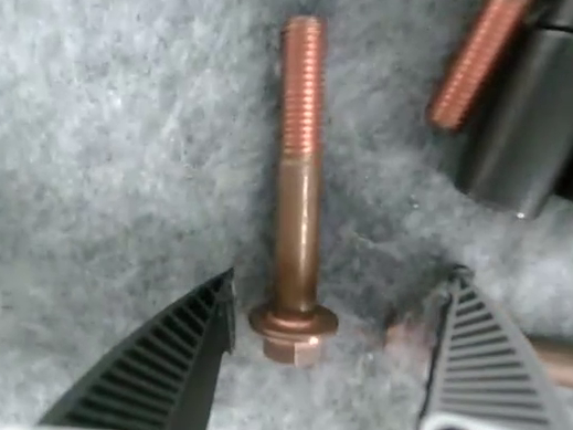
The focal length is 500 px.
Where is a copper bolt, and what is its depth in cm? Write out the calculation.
Position in the image: (299, 170)
Edge pixels: (282, 80), (295, 364)
Span in the image = √((295 − 282)² + (364 − 80)²) = 284 px
Actual span ≈ 6.0 cm
Depth = focal length × actual span / span in the image = 500 × 6.0 / 284 = 10.6 cm
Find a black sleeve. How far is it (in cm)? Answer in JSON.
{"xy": [521, 137], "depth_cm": 9.3}
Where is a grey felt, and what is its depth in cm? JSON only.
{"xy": [70, 116], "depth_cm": 11.3}
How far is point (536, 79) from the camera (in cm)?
9.1
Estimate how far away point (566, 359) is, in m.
0.114
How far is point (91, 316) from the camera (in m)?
0.127
